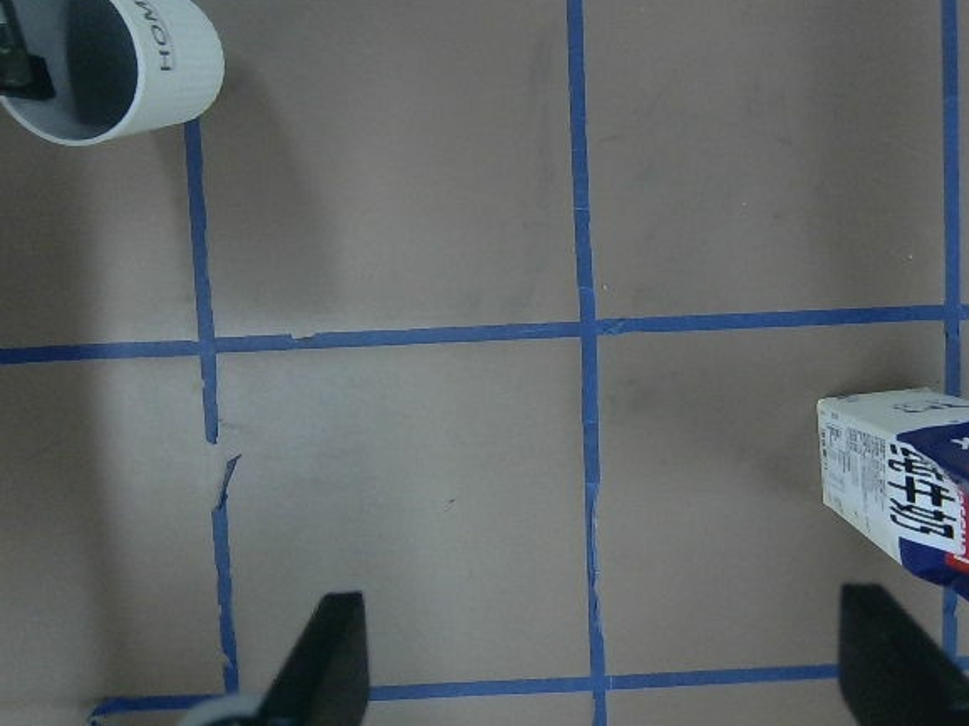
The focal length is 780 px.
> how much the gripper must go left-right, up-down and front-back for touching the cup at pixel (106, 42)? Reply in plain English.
Using the gripper's own axes, the move from the fingertips to the cup at pixel (106, 42) is 25.4 cm to the left, 18.3 cm up and 29.2 cm forward.
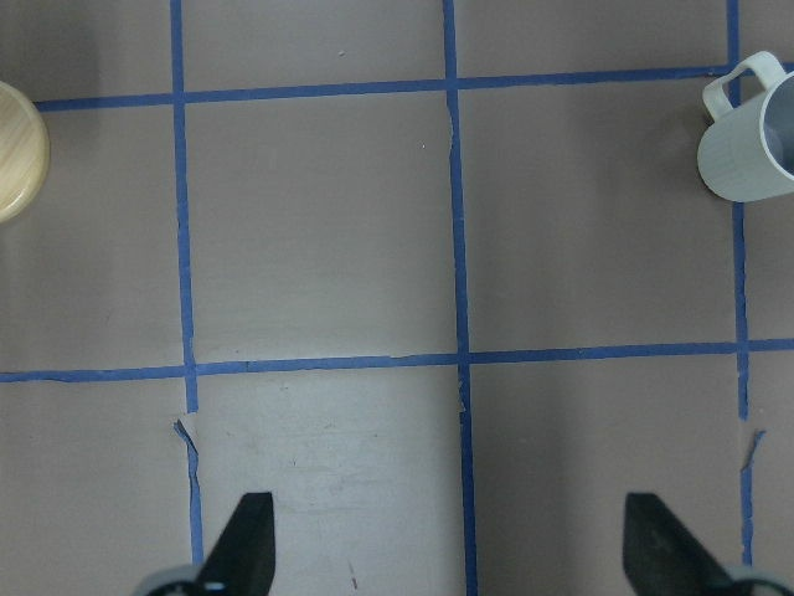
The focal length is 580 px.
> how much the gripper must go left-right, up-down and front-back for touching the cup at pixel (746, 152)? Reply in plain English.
Using the gripper's own axes, the move from the fingertips to the cup at pixel (746, 152) is 23.8 cm to the right, 13.5 cm up and 27.8 cm forward.
